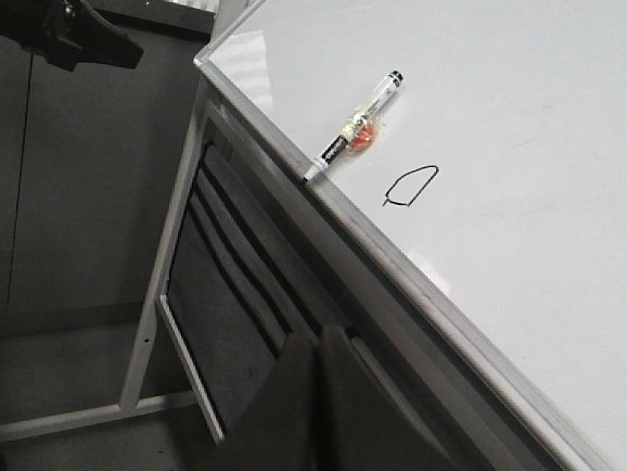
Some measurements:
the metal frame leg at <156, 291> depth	0.95 metres
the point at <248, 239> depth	0.67 metres
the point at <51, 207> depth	1.09 metres
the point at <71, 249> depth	1.17 metres
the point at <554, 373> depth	0.33 metres
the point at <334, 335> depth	0.11 metres
